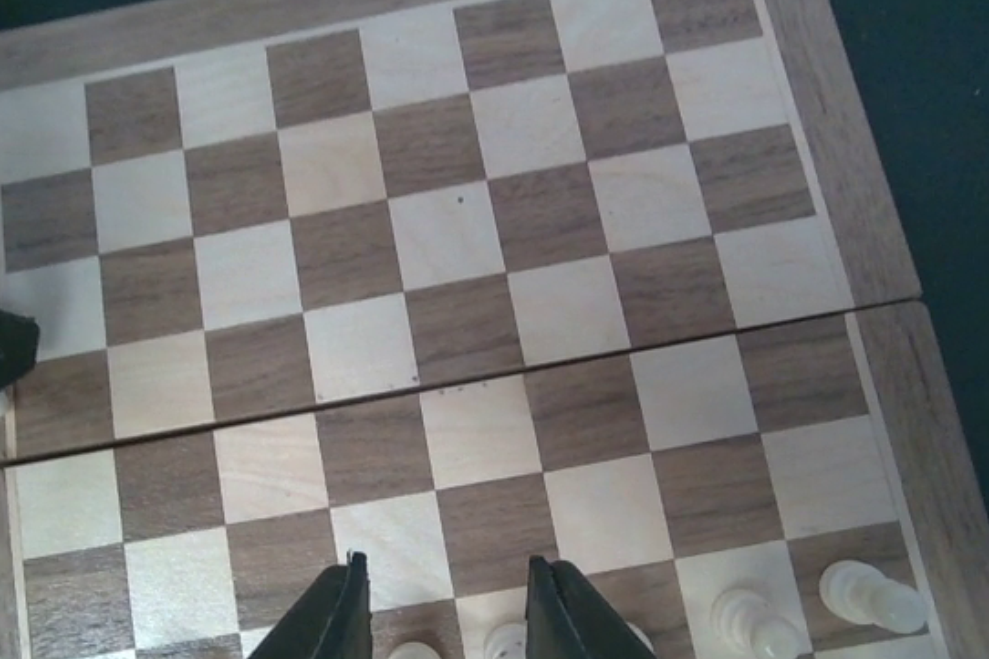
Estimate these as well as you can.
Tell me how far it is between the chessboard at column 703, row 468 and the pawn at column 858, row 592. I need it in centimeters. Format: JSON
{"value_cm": 5}
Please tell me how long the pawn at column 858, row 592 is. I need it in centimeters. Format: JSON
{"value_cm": 3}
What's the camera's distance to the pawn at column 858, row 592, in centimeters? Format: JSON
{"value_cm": 18}
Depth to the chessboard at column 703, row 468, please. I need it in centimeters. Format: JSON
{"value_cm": 20}
